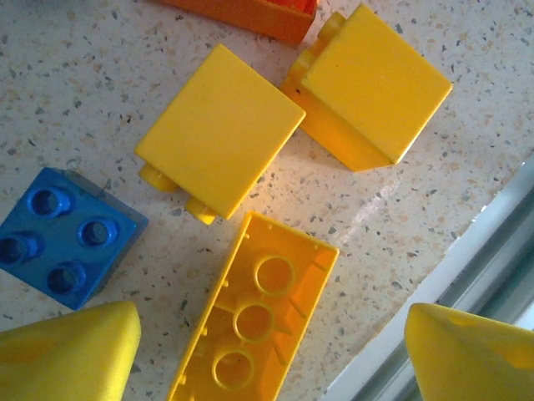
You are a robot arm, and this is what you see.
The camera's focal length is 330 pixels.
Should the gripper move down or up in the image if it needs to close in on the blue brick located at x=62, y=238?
up
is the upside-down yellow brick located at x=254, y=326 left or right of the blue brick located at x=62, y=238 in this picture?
right
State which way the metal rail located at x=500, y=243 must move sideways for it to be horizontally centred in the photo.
left
